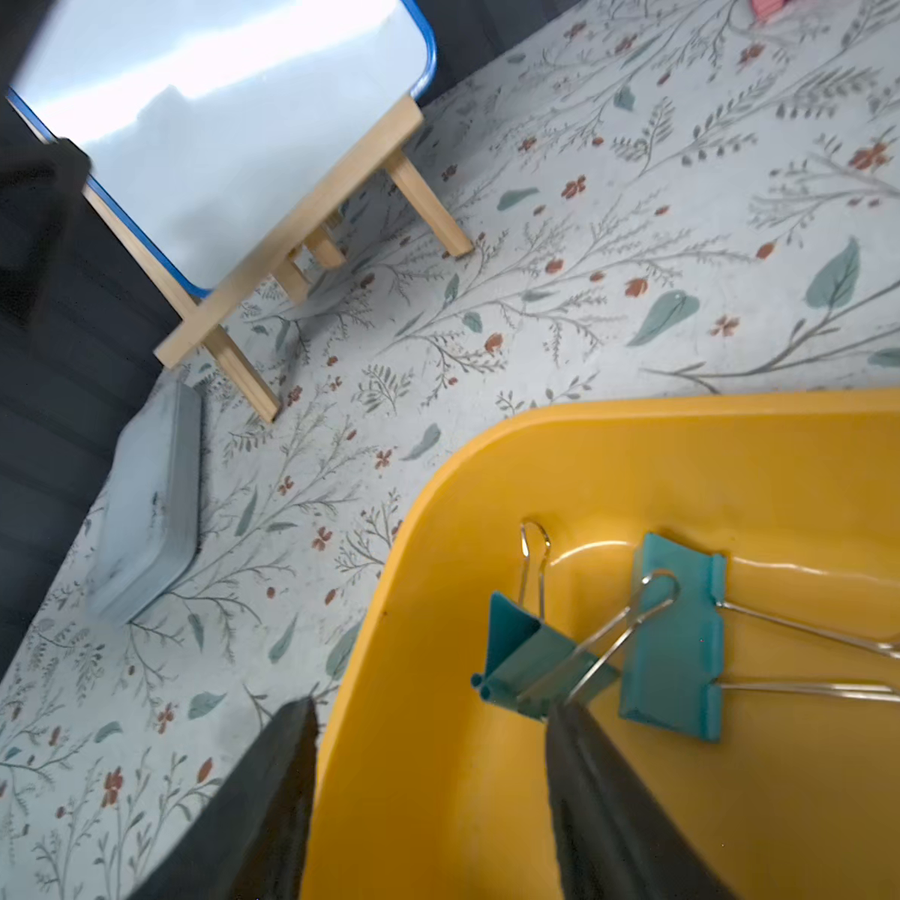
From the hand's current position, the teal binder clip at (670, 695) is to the right.
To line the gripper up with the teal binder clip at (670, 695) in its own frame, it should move 2.6 inches to the right and 1.5 inches down.
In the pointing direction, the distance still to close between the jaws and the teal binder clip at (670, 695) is 1.5 inches.
